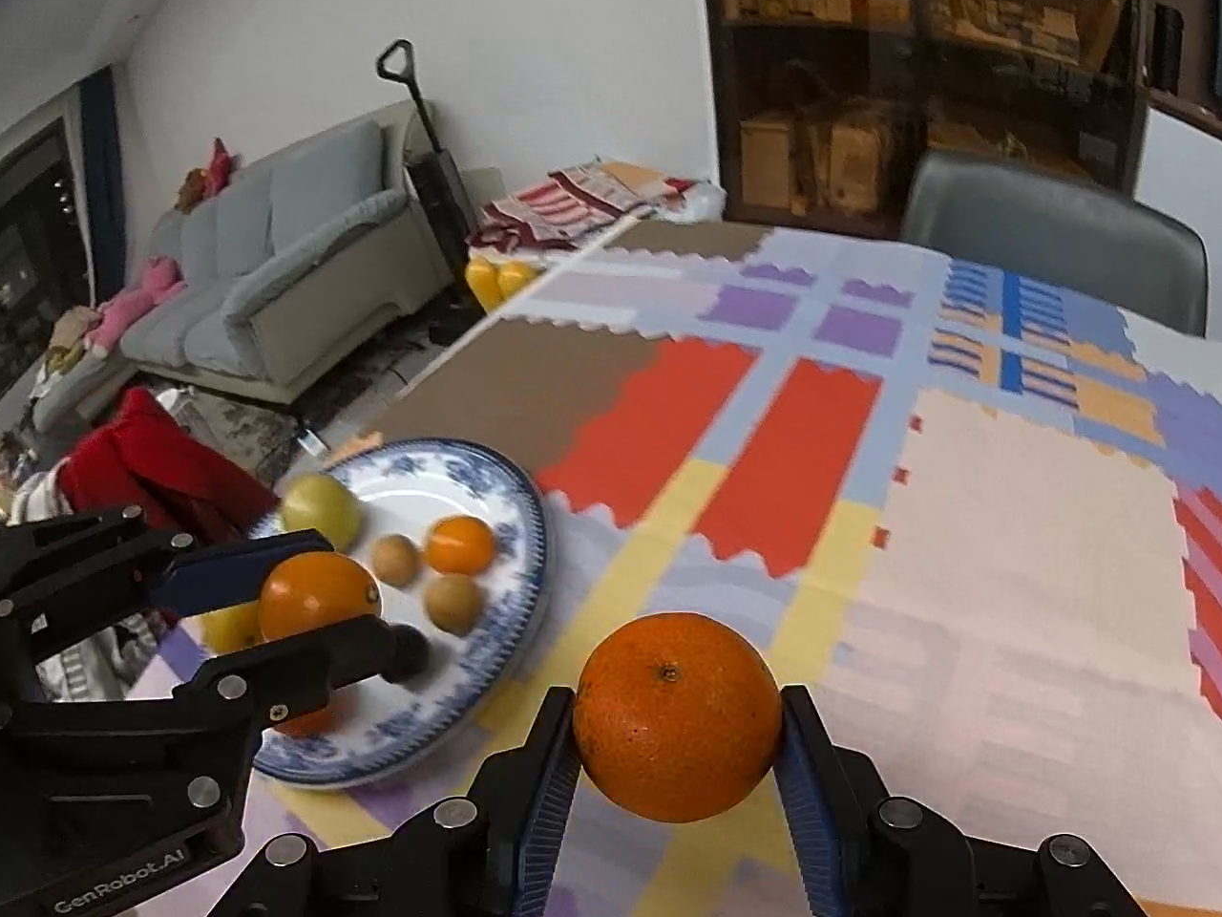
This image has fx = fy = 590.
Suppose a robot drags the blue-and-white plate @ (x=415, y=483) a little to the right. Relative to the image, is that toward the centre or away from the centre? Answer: toward the centre
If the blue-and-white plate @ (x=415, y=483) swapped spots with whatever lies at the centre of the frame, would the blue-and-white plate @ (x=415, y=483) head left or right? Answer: right
